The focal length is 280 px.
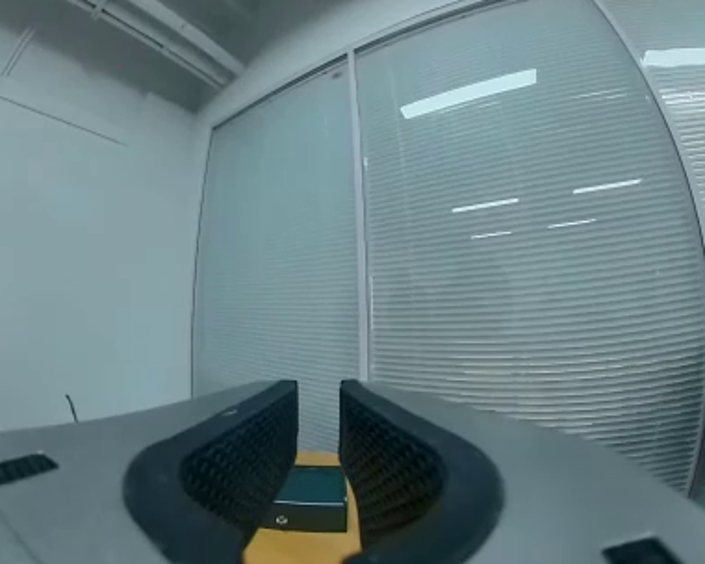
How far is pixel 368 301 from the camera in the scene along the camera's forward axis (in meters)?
1.012

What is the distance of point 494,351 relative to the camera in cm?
81.1

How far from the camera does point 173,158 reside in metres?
1.593

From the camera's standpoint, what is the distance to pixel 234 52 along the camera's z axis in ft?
5.332

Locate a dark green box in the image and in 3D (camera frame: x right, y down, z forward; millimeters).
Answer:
[312, 499], at (-66, 416, 473)

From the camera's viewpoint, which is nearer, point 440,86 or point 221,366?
point 440,86

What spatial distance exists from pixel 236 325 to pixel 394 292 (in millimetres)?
819

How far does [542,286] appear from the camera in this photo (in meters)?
0.758

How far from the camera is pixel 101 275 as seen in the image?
46.72 inches

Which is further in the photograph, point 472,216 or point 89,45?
point 89,45

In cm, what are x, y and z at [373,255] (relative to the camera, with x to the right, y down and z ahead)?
(7.8, -9.6, 101.8)

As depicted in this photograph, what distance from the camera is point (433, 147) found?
3.055 feet

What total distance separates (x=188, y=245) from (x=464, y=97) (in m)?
1.697

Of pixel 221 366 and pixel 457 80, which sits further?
pixel 221 366

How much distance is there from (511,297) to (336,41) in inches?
57.17

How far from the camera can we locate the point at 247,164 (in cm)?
140.4

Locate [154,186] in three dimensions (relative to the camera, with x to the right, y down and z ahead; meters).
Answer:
(-1.261, -0.589, 1.479)

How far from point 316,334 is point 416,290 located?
16.98 inches
